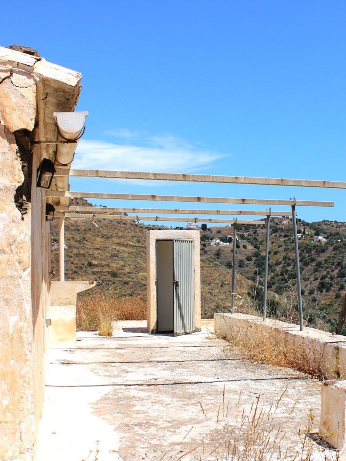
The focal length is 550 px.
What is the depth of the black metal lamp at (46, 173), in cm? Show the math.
Edges: (50, 159), (40, 187)
Actual size ≈ 27.3 cm
Size in the image = √((50 − 40)² + (187 − 159)²) = 30 px
Depth = focal length × actual size ÷ size in the image = 550 × 27.3 ÷ 30 = 500.5 cm
